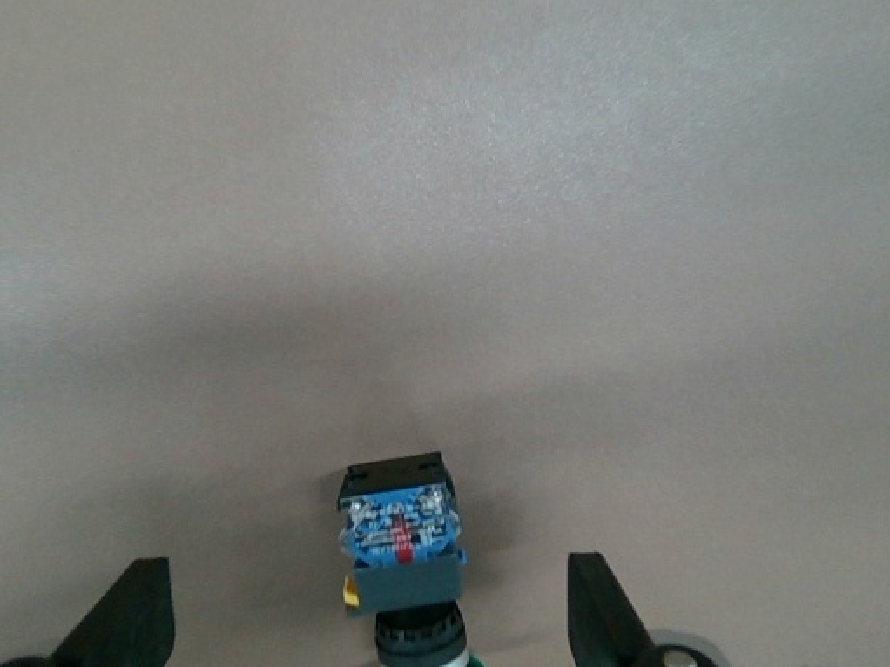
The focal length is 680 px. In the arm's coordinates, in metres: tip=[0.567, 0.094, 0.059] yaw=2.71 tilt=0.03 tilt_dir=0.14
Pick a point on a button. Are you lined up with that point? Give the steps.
Button: at (406, 591)
Where the gripper would land: (380, 505)
Gap right in the picture ≈ 0.008 m
Gap up in the picture ≈ -0.024 m
Picture right, in the arm's axes = (cos(yaw), sin(yaw)) = (cos(2.71), sin(2.71)) = (-0.908, 0.418)
Picture up, in the arm's axes = (-sin(yaw), cos(yaw)) = (-0.418, -0.908)
Move = gap right * picture right + gap up * picture up = 0.008 * (-0.908, 0.418) + (-0.024) * (-0.418, -0.908) = (0.003, 0.025) m
Goal = tip + move = (0.567, 0.094) + (0.003, 0.025) = (0.570, 0.119) m
Distance to move = sqrt(0.003^2 + 0.025^2) = 0.025 m
Lined up (within 0.02 m)? 0.025 >= 0.02, so no
